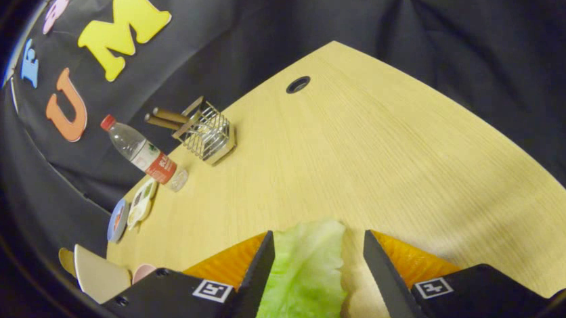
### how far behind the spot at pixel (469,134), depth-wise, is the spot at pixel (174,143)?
Close to 66.3 centimeters.

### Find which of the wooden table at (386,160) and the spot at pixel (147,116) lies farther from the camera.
The spot at pixel (147,116) is further.

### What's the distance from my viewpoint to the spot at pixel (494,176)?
It's roughly 10.5 centimeters from the lens.

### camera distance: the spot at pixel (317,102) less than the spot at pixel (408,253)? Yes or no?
no

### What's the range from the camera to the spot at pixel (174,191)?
Looks like 45.2 centimeters.

